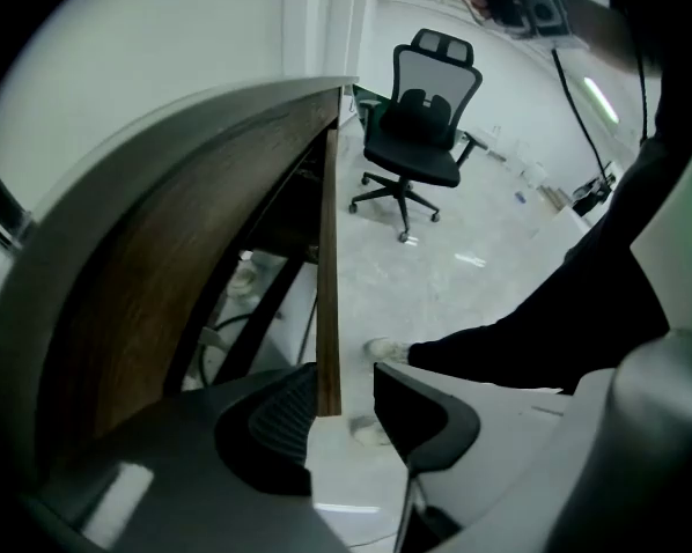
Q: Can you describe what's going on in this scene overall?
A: A wide, distorted view shows a bright room with white walls and a glossy pale floor, where a black office chair stands near a wooden piece of furniture. A person in dark trousers and light shoes is on the right, with a device held near the top edge. Two dark gripper fingers reach in from the bottom, on either side of the edge of a brown wooden panel.
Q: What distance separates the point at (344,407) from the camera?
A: Somewhere near 59.8 cm.
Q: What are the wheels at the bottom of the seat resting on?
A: The pale, shiny floor
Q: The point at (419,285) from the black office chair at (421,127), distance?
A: I'd say 90.7 cm.
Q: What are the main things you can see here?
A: Office chair, brown wooden furniture, person's leg and shoe, gripper fingers, cables, handheld device, ceiling light
